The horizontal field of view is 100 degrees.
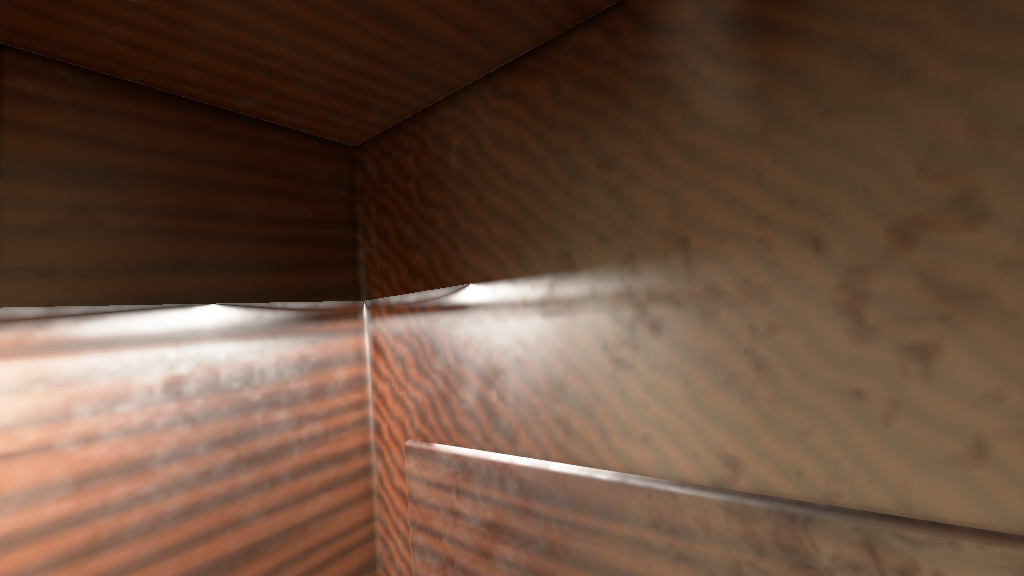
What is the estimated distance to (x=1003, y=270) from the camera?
1.070 ft

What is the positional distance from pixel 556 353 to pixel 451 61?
16.65 inches

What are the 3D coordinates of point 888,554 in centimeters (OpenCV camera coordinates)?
(31.0, 21.9, 35.7)

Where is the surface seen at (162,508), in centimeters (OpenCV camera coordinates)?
(-45.4, 28.6, 56.4)

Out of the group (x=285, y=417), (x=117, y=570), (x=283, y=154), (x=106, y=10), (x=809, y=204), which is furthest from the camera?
(x=283, y=154)

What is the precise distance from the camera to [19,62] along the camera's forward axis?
19.99 inches

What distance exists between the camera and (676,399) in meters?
0.473

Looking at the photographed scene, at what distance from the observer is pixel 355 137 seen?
0.805 m

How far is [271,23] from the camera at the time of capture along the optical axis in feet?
1.632

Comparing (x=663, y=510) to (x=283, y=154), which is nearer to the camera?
(x=663, y=510)

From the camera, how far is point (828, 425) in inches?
15.37

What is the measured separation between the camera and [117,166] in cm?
56.7

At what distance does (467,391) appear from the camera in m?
0.664

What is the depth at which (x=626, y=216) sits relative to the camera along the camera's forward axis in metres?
0.509

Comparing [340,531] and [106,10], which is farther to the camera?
[340,531]

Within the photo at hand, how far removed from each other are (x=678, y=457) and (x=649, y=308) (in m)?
0.164

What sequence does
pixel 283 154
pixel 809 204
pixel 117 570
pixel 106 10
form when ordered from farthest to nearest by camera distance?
pixel 283 154
pixel 117 570
pixel 106 10
pixel 809 204

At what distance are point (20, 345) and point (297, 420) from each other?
33.6cm

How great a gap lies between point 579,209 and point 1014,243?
1.219 ft

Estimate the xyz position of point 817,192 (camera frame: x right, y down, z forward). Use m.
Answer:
(0.279, -0.087, 0.397)

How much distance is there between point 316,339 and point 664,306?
578 mm

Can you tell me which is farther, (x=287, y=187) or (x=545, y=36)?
(x=287, y=187)

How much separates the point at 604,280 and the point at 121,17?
608 millimetres
